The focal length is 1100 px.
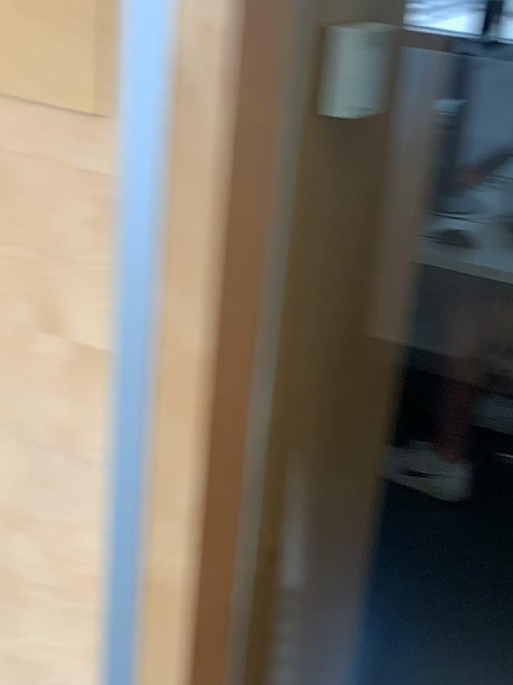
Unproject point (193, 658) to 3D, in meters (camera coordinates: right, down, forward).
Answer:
(-0.06, 0.29, 1.01)

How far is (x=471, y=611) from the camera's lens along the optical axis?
258 centimetres

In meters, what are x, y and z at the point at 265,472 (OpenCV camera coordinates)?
(0.01, 0.15, 1.25)

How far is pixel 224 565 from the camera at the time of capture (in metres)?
1.02

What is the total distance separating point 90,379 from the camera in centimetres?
88

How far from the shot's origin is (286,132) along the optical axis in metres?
1.06

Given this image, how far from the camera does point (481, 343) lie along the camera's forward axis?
2.89m

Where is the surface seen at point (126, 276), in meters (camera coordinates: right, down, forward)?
(-0.10, -0.05, 0.85)

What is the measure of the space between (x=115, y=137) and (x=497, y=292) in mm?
2077

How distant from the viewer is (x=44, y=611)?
101 cm

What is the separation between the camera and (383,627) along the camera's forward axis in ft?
8.27

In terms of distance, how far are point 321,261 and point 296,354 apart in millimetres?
116

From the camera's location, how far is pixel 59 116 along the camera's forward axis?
2.72 feet

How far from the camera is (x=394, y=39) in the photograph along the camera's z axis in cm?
111
